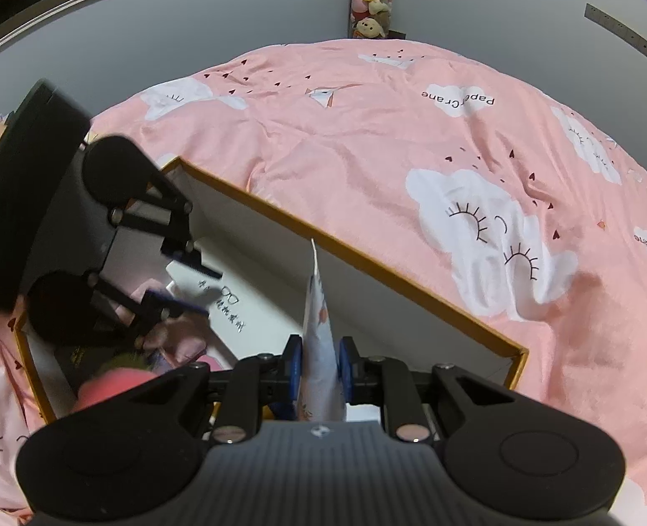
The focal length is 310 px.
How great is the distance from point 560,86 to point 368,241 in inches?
72.54

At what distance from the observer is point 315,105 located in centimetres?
50.6

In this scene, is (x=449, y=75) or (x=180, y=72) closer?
(x=449, y=75)

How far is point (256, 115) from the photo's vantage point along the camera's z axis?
0.479 m

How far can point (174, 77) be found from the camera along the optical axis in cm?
116.8

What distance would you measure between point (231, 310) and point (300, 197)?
15.2 centimetres

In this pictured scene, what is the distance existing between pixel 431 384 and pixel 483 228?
293mm

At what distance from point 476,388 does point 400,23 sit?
2318mm

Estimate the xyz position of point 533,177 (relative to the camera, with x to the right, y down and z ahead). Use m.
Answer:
(0.327, -0.136, 0.395)

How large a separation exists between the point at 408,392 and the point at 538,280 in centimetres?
29.0

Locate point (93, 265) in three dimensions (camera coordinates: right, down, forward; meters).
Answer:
(-0.127, 0.001, 0.138)

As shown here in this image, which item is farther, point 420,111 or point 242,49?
point 242,49

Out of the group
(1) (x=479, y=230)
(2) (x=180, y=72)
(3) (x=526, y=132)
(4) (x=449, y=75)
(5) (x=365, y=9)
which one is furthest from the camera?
(5) (x=365, y=9)

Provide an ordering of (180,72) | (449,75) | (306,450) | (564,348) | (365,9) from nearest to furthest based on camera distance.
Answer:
(306,450) < (564,348) < (449,75) < (180,72) < (365,9)

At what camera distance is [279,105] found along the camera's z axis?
52.0cm

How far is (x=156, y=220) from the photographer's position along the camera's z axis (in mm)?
163

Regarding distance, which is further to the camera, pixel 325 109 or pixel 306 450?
pixel 325 109

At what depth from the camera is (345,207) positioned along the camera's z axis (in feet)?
1.135

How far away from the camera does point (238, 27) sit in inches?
48.09

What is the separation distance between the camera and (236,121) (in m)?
0.406

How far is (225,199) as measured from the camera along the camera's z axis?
237 millimetres

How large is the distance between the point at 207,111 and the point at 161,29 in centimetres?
113.9

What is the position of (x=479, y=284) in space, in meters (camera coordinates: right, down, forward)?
(0.164, 0.022, 0.301)
